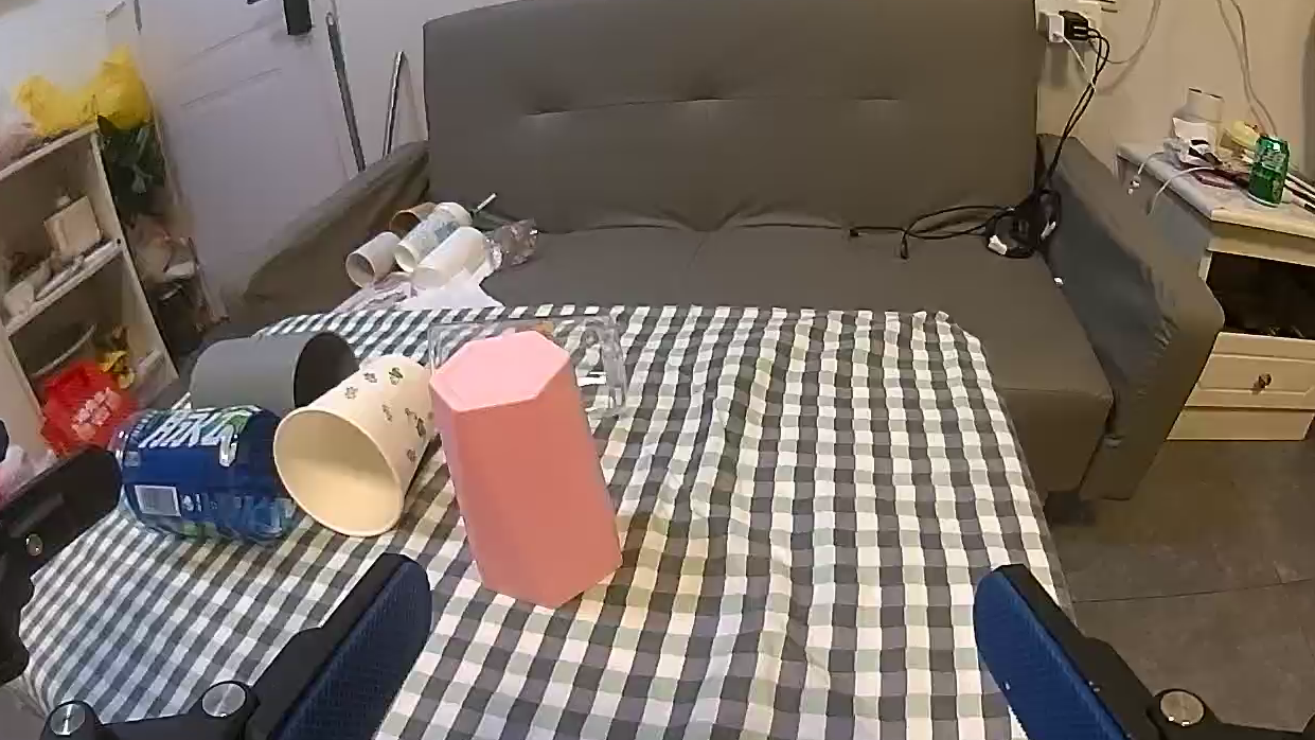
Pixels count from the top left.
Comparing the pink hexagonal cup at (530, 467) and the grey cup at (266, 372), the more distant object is the grey cup.
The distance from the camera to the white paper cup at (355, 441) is 0.29 metres.
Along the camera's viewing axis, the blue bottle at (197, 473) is 0.25 metres out.
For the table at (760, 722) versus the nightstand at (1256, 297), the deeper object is the nightstand.
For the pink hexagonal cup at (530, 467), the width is 0.06 metres.
